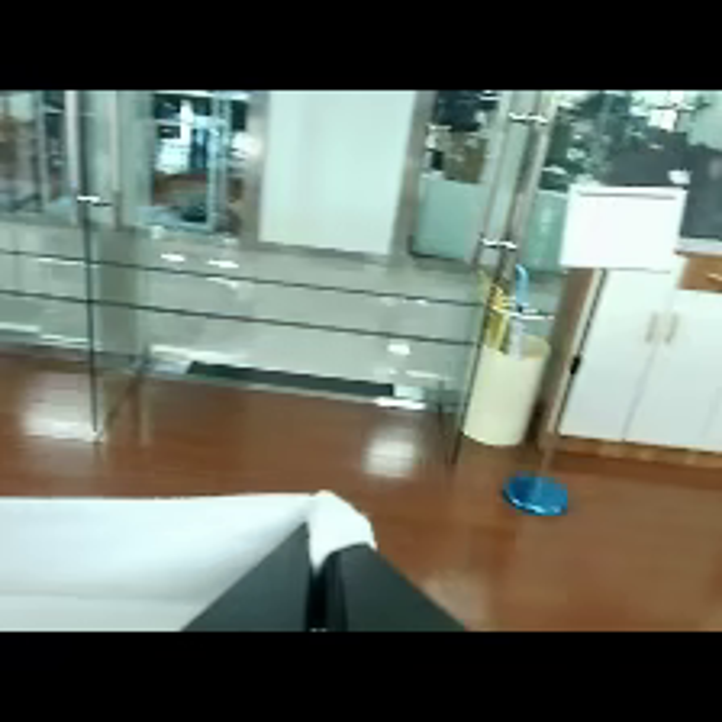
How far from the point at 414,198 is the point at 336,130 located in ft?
1.034

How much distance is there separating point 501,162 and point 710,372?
1.031m

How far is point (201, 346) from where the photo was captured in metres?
2.713

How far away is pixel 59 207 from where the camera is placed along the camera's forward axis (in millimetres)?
2376

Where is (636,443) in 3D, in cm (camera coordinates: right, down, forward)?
(116.5, 15.2, 266.9)

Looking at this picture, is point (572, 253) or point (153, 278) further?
point (153, 278)

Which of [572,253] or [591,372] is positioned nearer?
[572,253]

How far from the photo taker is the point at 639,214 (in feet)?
5.136

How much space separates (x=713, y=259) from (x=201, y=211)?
1614 millimetres

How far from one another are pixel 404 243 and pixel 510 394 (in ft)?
2.163

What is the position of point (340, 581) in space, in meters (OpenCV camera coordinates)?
(0.006, 0.039, 0.160)

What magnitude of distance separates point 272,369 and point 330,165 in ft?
2.561

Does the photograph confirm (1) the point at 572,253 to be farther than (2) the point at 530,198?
No

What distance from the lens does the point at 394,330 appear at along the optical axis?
2.598 m

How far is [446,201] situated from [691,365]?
1.013m

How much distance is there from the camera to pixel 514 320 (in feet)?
8.071

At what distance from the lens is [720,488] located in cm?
254.7

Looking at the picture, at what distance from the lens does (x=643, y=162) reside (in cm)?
214.6

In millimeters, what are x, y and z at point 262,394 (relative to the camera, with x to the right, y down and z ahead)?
(-191, -24, 2772)

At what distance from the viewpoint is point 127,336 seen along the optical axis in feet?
8.835

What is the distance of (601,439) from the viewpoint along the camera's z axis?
267.5 centimetres
